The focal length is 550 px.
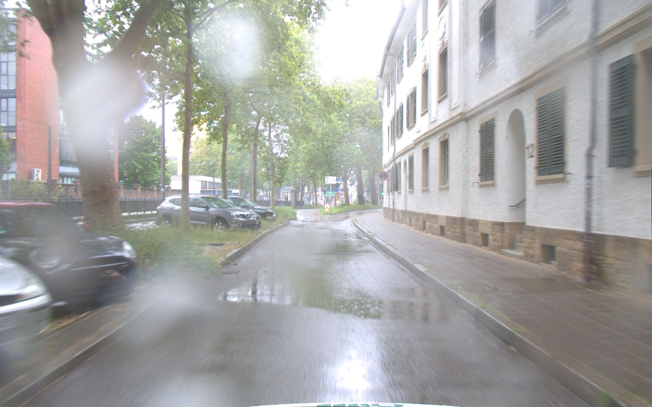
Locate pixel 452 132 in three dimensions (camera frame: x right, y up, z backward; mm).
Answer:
(4018, 2133, -18215)

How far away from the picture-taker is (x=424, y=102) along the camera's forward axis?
22.7 metres

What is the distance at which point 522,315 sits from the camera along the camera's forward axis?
6.90 meters

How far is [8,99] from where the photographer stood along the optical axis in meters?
50.3

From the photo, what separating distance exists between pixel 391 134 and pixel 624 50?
2757 centimetres

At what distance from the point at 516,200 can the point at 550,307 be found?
248 inches

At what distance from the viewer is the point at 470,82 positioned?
54.1ft

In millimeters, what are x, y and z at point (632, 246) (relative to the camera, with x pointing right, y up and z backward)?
(4376, -637, -7968)

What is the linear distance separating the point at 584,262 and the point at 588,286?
2.22 ft

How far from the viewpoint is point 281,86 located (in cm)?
2885

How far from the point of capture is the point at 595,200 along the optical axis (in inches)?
356

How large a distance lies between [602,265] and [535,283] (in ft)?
9.49

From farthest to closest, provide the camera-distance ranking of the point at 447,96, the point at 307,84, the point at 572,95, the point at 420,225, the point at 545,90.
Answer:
the point at 307,84 → the point at 420,225 → the point at 447,96 → the point at 545,90 → the point at 572,95

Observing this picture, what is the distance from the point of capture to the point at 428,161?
22711 millimetres

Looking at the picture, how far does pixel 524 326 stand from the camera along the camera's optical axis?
21.0ft

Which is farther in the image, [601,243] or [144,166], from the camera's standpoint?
[144,166]

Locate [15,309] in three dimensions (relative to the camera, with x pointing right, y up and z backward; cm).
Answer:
(-264, -87, -458)

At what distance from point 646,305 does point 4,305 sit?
7343mm

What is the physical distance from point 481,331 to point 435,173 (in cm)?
1419

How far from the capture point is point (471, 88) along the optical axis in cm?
1647

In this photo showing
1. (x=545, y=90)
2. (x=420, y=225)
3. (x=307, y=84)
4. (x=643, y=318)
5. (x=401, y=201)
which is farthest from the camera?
(x=307, y=84)

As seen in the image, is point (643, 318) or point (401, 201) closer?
point (643, 318)
